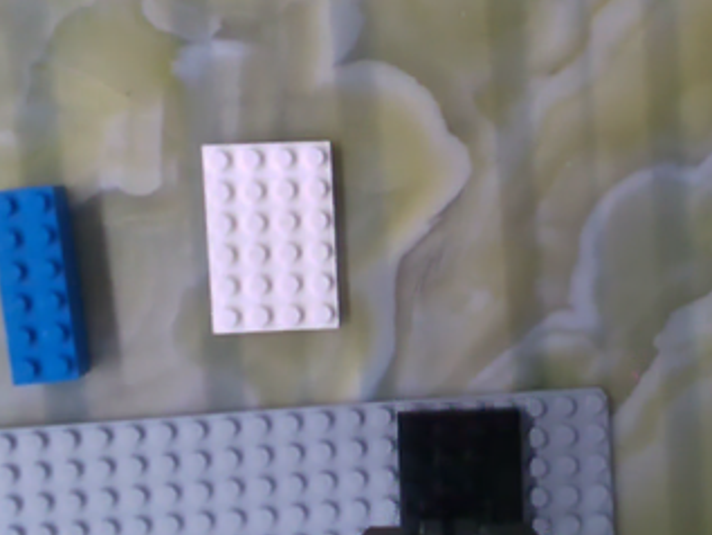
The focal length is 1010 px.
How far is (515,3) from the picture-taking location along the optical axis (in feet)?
0.840

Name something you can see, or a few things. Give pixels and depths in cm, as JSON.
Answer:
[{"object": "black block", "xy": [459, 468], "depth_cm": 26.3}, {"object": "wider white block", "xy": [272, 237], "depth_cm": 26.1}, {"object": "blue block", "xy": [37, 284], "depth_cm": 25.8}]

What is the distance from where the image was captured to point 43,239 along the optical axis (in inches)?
10.04

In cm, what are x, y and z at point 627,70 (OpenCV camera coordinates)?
(7.0, -5.1, 25.6)

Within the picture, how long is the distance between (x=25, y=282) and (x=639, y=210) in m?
0.155

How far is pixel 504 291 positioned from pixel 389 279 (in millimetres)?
30

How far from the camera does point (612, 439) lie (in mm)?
265

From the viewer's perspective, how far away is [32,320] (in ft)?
0.849

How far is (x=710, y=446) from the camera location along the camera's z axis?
0.867 feet

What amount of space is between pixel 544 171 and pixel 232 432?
4.13 inches

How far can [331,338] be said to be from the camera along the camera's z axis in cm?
26.6

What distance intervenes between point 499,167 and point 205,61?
0.079m

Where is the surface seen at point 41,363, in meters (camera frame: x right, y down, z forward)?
(-0.076, 0.023, 0.260)

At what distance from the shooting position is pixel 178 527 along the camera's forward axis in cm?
26.9

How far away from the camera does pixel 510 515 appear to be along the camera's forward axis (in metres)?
0.262
